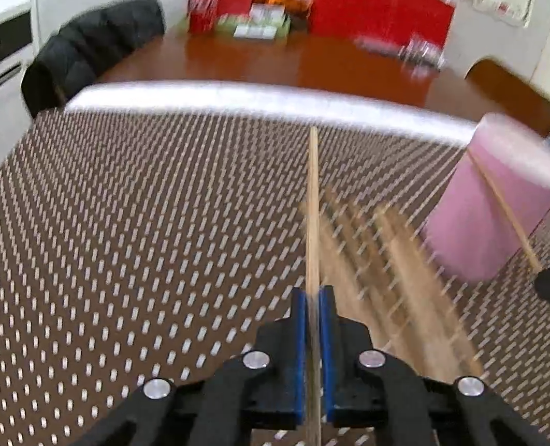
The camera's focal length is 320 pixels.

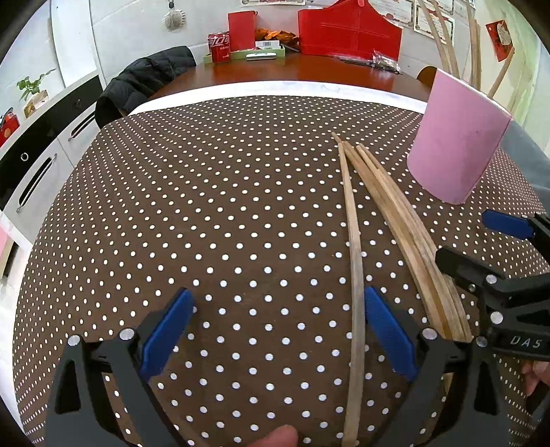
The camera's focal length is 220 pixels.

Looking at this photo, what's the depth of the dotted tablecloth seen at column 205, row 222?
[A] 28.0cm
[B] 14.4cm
B
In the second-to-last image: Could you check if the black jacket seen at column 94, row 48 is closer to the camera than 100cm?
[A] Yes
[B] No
A
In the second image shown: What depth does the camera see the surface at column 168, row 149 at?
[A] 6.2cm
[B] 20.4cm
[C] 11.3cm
B
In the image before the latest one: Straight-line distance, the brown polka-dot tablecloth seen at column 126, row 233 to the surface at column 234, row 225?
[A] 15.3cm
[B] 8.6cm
B
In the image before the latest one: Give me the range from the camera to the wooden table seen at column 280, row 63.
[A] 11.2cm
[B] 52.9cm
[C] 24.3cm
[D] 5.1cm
B
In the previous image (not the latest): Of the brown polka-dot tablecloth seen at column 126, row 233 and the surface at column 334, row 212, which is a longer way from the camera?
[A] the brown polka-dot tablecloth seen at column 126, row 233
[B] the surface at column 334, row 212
B
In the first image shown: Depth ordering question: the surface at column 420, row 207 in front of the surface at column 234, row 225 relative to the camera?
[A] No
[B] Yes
A
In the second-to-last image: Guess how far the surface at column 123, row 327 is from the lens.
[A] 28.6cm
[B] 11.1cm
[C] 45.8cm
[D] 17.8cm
D
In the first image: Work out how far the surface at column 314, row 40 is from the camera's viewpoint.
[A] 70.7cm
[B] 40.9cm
A
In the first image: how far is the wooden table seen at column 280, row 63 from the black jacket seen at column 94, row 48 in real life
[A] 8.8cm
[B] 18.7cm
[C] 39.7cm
C
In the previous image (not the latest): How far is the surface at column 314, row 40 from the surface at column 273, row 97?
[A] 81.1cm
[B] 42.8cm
B
